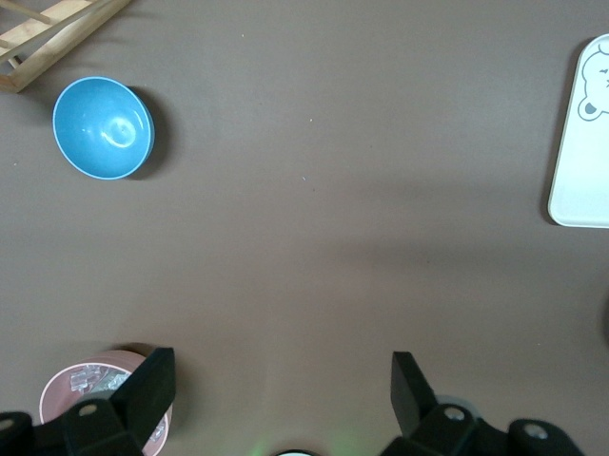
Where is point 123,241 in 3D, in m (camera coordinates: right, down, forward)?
(-0.295, 0.016, 0.588)

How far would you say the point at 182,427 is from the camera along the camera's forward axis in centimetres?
66.9

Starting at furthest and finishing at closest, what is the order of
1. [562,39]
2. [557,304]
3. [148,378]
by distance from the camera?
[557,304] > [562,39] > [148,378]

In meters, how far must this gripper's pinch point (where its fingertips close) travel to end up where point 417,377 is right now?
0.062

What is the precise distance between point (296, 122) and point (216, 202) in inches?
6.80

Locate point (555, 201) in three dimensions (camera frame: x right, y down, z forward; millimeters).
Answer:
(373, -46, 550)

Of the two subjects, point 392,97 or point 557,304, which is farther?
point 557,304

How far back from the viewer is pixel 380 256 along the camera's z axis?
0.584 metres

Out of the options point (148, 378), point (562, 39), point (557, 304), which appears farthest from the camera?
point (557, 304)

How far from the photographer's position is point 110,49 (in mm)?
522

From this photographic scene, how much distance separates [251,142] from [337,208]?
0.162m

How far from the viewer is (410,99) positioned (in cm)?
52.8

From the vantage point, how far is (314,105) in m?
0.533

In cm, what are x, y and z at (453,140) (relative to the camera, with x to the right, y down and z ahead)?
(21.4, -13.5, 54.0)

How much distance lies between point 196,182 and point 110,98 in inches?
6.38

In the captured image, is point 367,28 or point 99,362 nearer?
point 367,28

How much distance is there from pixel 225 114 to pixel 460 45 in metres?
0.346

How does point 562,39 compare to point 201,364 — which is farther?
point 201,364

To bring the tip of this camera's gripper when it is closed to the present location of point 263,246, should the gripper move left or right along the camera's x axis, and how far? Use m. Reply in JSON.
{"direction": "left", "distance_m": 0.060}

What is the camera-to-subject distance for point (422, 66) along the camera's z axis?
1.697ft

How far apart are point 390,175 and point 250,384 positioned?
1.402 feet

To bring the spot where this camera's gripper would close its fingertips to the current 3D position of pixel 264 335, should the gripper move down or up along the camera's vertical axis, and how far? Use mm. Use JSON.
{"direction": "down", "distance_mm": 113}

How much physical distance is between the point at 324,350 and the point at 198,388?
0.235m

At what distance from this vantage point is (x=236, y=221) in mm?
576

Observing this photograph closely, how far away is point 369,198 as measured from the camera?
0.563 m

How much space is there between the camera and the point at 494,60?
513mm

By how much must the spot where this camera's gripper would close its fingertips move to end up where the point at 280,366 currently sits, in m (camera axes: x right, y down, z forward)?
(-0.037, 0.169, 0.470)
